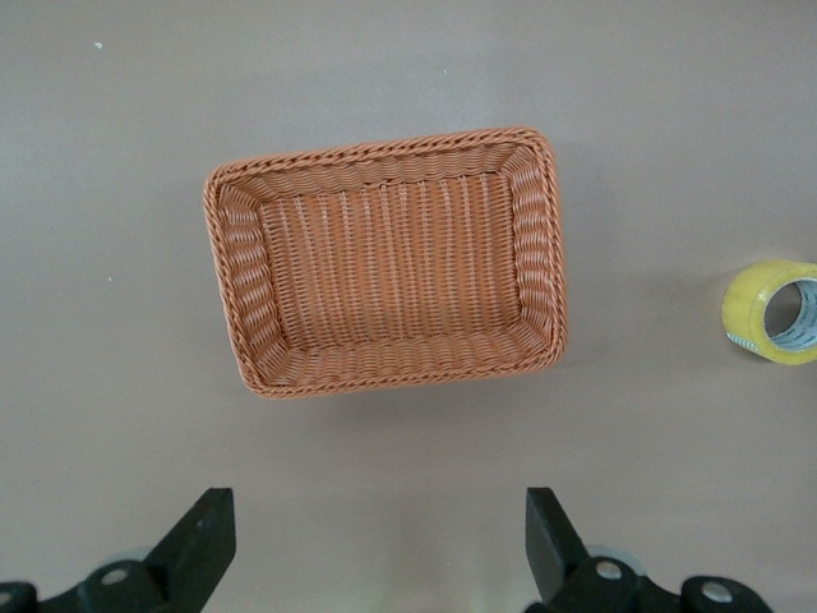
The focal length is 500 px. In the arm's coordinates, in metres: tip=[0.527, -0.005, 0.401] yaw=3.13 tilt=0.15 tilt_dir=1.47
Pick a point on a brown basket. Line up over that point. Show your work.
Brown basket: pixel (398, 262)
Going straight down, the gripper lands at: (407, 284)
Gap right in the image: about -0.009 m
Gap up in the image: about 0.025 m
Image right, in the arm's axes = (cos(yaw), sin(yaw)) = (cos(3.13), sin(3.13)) = (-1.000, 0.012)
Image up, in the arm's axes = (-sin(yaw), cos(yaw)) = (-0.012, -1.000)
Move = gap right * image right + gap up * image up = -0.009 * (-1.000, 0.012) + 0.025 * (-0.012, -1.000) = (0.009, -0.025) m
New position = tip + move = (0.527, -0.005) + (0.009, -0.025) = (0.536, -0.030) m
Distance to move = sqrt(0.009^2 + (-0.025)^2) = 0.027 m
Already lined up (within 0.02 m)? 0.027 >= 0.02, so no
